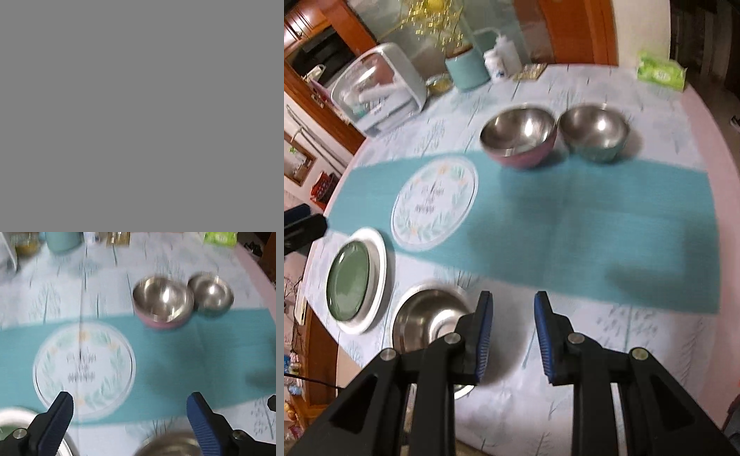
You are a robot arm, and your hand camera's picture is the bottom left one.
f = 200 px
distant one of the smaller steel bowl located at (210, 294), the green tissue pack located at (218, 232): the green tissue pack
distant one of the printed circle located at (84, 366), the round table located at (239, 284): the round table
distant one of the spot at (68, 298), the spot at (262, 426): the spot at (68, 298)
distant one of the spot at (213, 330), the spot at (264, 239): the spot at (264, 239)
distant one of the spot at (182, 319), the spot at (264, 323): the spot at (264, 323)
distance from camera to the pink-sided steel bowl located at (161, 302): 39.4 centimetres
